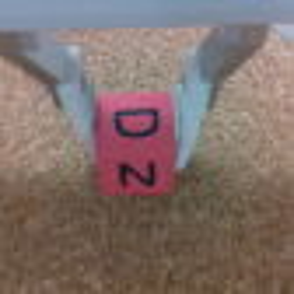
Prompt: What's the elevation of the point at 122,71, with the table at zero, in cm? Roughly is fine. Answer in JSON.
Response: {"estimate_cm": 0}

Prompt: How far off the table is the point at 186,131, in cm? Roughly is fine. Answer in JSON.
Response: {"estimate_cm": 3}

